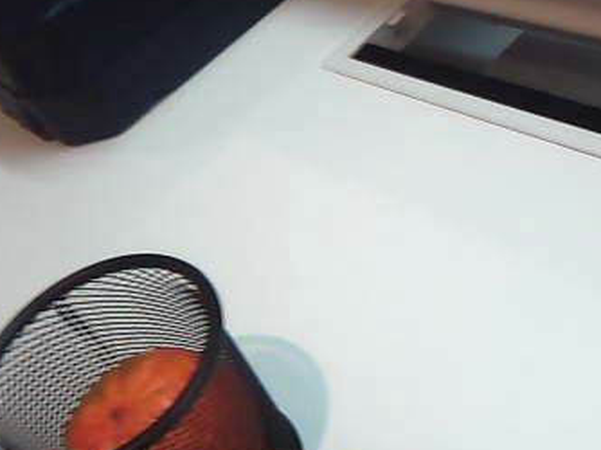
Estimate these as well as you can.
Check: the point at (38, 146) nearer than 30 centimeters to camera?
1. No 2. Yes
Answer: 1
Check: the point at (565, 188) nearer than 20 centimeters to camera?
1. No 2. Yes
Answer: 1
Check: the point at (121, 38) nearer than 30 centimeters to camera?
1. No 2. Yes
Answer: 1
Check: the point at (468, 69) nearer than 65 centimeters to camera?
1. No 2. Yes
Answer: 2
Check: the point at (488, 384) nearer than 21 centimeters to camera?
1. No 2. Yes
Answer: 1
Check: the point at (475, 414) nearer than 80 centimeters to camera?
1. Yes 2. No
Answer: 1
